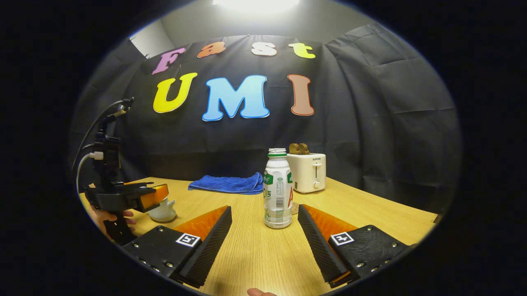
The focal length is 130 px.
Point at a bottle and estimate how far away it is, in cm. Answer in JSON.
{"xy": [278, 193], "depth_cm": 23.5}
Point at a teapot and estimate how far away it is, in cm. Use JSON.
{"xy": [162, 212], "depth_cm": 20.3}
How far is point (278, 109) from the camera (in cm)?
64.8
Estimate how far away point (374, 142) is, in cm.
48.9
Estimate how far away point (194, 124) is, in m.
0.610
